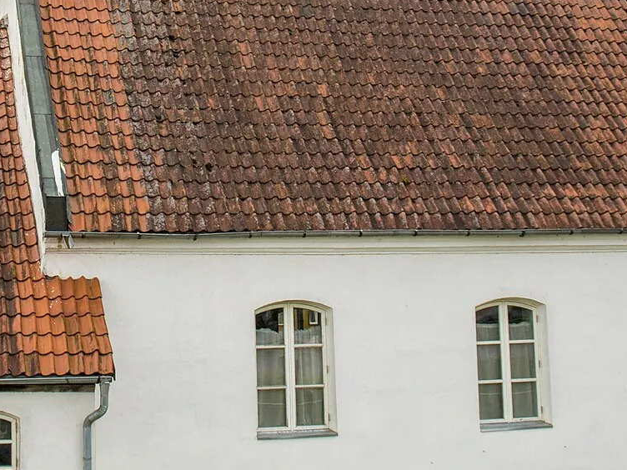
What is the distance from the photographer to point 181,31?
14.5 metres

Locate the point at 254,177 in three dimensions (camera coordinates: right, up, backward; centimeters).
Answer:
(-69, 68, -1313)

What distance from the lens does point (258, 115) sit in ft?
45.4

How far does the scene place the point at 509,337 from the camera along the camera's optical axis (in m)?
14.2

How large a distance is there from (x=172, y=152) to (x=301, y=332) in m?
2.56

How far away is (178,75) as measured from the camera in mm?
13935

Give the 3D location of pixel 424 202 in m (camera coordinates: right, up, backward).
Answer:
(1.29, 0.40, -13.55)

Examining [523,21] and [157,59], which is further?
[523,21]

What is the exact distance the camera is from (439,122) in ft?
48.1

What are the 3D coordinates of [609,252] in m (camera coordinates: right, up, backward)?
(3.59, -0.18, -14.47)

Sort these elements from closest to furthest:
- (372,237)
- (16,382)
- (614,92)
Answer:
(16,382) < (372,237) < (614,92)

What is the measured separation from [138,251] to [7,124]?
2.83 m

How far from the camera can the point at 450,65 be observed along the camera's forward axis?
1546 centimetres

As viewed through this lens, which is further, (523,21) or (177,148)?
(523,21)

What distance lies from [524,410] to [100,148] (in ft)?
19.5

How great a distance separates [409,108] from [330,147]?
4.76 ft

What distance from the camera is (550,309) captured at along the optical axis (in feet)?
46.5

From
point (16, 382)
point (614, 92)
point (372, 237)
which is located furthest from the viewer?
point (614, 92)

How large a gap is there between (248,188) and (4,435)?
3807 millimetres

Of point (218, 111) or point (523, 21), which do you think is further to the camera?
point (523, 21)

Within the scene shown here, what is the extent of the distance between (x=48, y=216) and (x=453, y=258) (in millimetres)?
4840

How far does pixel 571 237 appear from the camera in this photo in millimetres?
14204

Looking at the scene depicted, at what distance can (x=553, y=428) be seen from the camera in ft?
46.3
